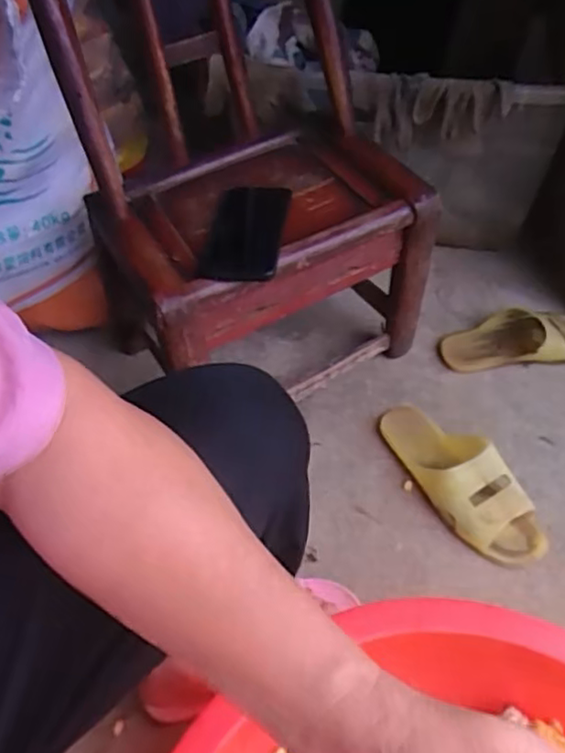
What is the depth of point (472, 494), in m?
0.76
